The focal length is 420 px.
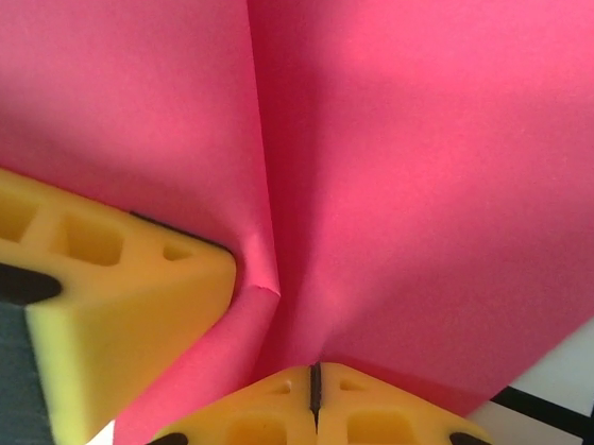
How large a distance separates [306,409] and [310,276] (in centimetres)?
2.9

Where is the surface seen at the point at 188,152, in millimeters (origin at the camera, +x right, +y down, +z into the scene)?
(-19, -12, 74)

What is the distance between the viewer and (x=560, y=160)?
68 mm

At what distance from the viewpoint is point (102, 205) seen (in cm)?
7.2

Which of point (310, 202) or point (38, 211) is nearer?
point (38, 211)

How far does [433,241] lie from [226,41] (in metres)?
0.050

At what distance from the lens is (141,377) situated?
0.240ft

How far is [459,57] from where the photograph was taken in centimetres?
7.2

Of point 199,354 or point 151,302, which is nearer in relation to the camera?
point 151,302

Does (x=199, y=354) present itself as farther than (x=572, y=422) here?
Yes

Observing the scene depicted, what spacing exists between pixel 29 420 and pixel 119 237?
1.19 inches

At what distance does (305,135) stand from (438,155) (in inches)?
1.07

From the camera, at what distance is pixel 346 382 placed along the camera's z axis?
0.262ft

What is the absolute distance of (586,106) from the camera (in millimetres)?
66

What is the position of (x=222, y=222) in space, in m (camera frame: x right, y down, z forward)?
(-0.014, 0.000, 0.082)

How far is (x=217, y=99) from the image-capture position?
0.071 m

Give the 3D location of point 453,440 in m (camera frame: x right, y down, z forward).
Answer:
(0.023, 0.032, 0.059)

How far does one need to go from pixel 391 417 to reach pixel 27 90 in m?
0.077

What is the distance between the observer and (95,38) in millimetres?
63

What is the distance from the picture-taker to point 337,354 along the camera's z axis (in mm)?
90

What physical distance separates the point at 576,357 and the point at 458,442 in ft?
0.091
